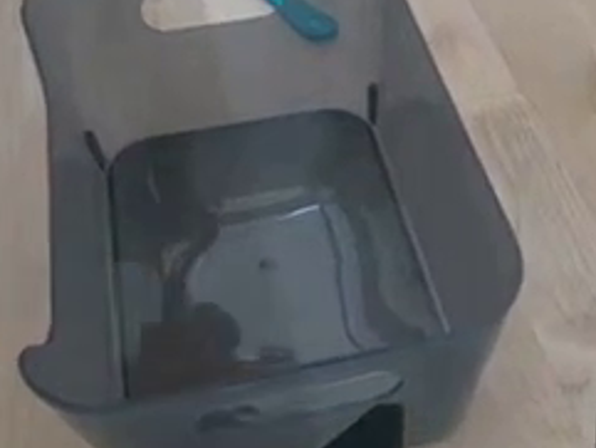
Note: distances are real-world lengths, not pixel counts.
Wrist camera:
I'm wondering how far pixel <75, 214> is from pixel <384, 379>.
I'd say 0.142 meters.

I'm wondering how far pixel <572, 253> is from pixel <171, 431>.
I'd say 0.185 meters.

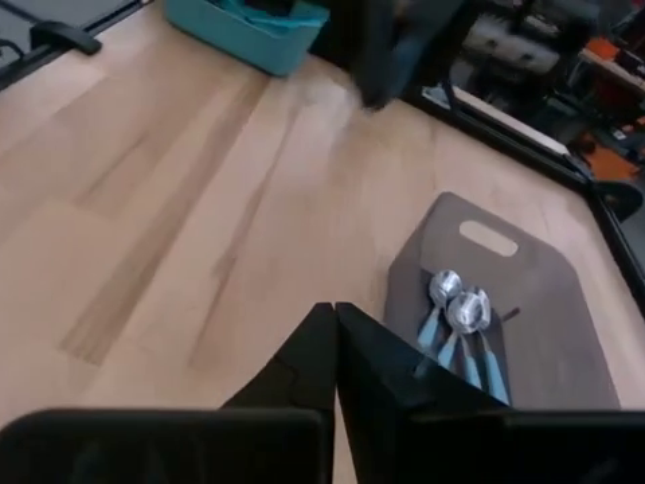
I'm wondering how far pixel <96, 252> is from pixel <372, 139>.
I'd say 0.372 meters.

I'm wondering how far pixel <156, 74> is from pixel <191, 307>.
I'd say 0.281 meters.

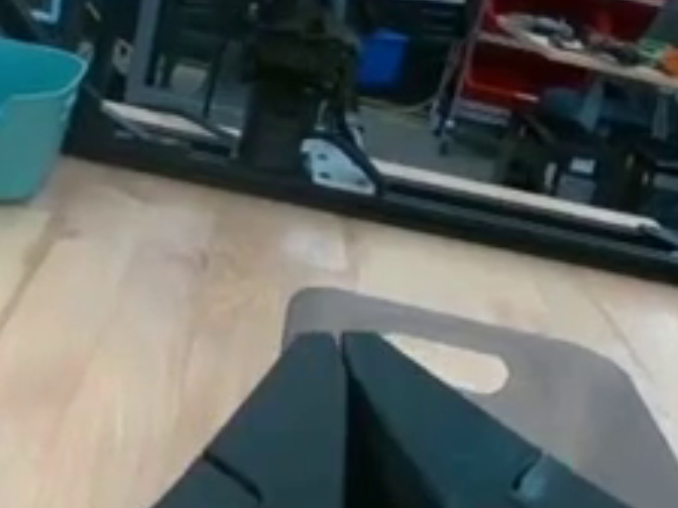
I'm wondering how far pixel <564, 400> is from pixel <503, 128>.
I'd say 3.572 meters.

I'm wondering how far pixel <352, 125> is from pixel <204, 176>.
I'd say 0.129 meters.

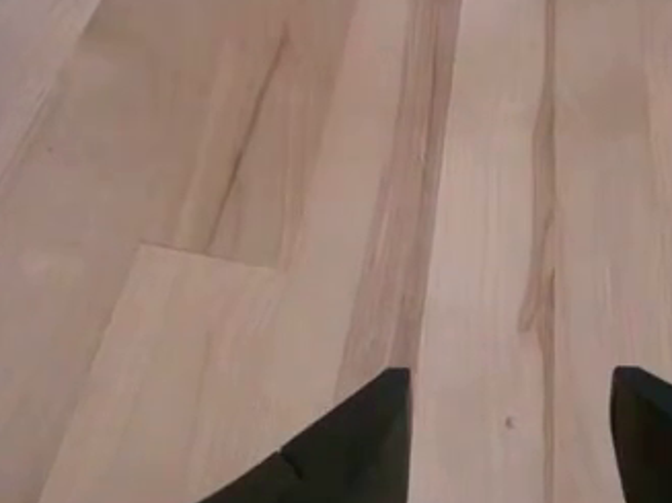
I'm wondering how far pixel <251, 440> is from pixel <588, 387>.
I'd say 0.111 meters.

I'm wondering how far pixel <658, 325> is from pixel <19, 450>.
I'd say 0.207 meters.

